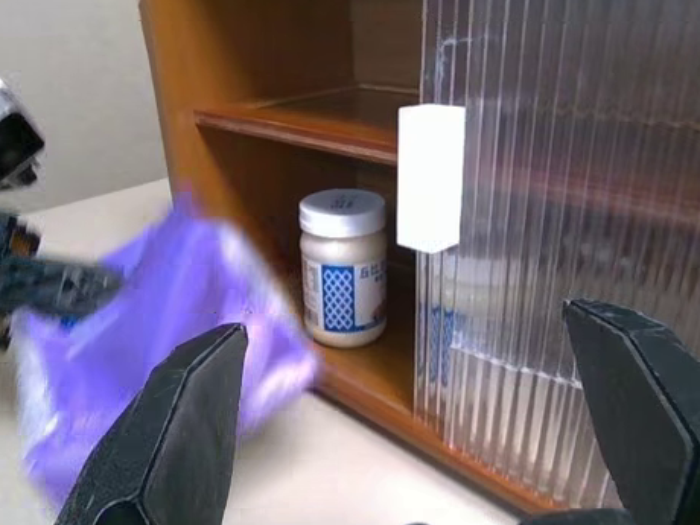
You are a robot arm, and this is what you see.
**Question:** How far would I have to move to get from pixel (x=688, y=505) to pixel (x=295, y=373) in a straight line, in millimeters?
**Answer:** 191

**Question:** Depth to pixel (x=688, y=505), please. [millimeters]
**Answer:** 68

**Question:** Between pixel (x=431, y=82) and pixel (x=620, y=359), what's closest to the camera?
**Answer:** pixel (x=620, y=359)

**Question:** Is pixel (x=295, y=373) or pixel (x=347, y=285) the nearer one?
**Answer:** pixel (x=295, y=373)

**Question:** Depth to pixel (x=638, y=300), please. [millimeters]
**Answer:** 211

